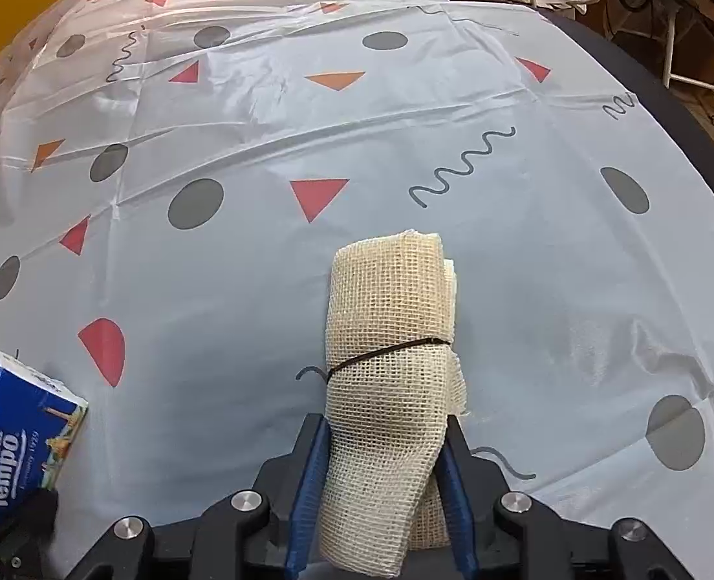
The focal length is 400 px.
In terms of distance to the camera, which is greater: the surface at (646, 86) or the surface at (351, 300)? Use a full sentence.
Of the surface at (646, 86) and the surface at (351, 300), the one farther from the camera is the surface at (646, 86).
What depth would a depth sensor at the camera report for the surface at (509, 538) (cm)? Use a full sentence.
The estimated depth of the surface at (509, 538) from the camera is 6.4 cm.
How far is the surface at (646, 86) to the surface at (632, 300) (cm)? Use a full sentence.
The surface at (646, 86) and the surface at (632, 300) are 20.6 cm apart.
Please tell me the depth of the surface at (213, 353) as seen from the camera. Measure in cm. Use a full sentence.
The estimated depth of the surface at (213, 353) from the camera is 14.5 cm.
